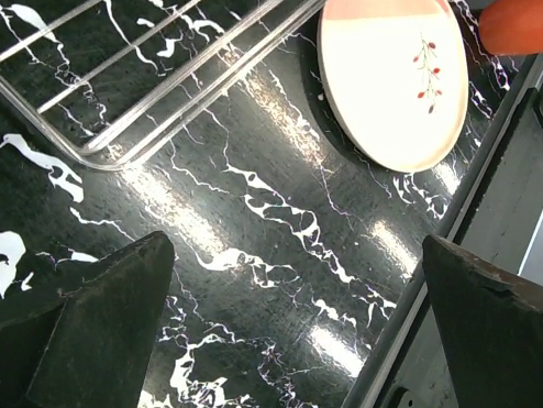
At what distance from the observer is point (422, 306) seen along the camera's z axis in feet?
1.435

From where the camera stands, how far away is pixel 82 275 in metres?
0.106

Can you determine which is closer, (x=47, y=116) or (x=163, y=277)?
(x=163, y=277)

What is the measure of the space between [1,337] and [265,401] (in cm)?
29.9

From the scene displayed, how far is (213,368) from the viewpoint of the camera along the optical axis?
312 millimetres

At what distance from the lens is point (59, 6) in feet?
0.846

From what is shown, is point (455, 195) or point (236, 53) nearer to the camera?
point (236, 53)

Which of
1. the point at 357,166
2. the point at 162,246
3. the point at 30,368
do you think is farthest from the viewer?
the point at 357,166

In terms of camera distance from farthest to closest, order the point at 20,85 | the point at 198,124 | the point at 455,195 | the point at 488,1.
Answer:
the point at 488,1, the point at 455,195, the point at 198,124, the point at 20,85

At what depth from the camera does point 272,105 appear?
0.336 metres

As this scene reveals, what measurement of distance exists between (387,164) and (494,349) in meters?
0.305

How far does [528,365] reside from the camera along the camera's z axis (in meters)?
0.081

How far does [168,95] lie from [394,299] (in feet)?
0.909

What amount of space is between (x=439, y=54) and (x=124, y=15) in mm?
316

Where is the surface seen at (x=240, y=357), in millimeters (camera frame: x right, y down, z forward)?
(-23, 114, 322)

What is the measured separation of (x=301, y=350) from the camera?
352 mm

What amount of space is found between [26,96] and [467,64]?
17.49 inches

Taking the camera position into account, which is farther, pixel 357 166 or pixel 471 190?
pixel 471 190

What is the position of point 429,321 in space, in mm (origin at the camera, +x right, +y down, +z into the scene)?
(164, 122, 436)

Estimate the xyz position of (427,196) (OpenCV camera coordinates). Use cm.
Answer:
(16.3, -0.8, 43.7)

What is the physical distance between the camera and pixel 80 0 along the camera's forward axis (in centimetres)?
26.4

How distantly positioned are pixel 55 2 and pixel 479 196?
1.492 ft

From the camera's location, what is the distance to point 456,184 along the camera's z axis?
46.5 cm
